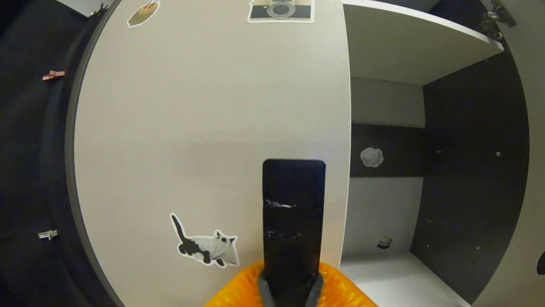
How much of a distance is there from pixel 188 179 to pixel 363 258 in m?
0.463

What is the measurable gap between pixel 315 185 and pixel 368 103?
0.404 meters

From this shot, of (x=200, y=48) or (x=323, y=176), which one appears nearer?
(x=323, y=176)

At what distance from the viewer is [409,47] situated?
0.790 ft

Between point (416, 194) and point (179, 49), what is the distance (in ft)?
1.758

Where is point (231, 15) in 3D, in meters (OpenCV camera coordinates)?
(-0.035, -0.125, 0.140)

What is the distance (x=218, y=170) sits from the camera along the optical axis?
141 millimetres

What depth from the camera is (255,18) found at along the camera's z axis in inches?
5.45

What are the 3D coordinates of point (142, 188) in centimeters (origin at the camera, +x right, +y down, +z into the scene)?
(-10.3, 3.0, 14.9)

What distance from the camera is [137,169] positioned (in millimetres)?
149

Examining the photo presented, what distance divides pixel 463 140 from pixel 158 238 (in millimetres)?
445

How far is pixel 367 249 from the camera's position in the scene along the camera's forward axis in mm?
443

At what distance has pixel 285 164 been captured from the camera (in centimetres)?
10.6

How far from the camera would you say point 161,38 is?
14.7 centimetres

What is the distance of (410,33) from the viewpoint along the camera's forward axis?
0.659 ft

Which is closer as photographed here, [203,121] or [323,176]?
[323,176]

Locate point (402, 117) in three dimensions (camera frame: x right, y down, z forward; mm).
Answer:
(294, -96, 429)

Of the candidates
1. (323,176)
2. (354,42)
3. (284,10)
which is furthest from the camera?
(354,42)

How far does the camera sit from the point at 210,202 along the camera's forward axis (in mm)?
142

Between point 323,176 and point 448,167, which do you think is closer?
point 323,176

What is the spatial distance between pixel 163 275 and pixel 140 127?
0.144 m

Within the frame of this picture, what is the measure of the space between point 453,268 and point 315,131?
1.297 ft

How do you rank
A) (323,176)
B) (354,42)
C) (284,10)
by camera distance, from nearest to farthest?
(323,176) < (284,10) < (354,42)
